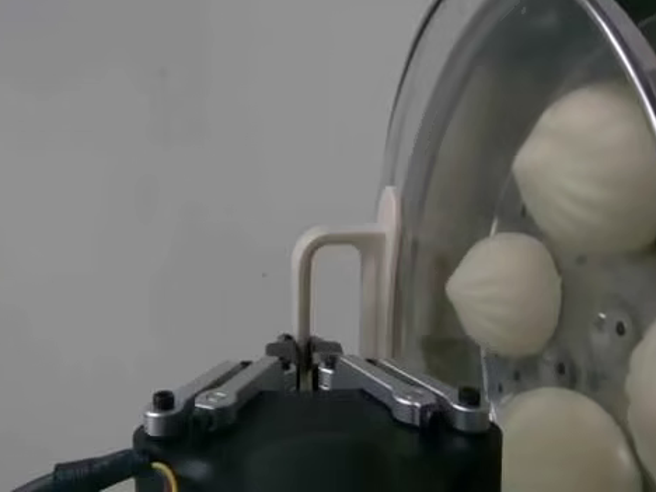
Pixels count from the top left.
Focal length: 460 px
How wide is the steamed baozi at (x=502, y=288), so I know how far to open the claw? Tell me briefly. roughly 2.5in
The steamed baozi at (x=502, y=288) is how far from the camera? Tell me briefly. 10.5in or so.
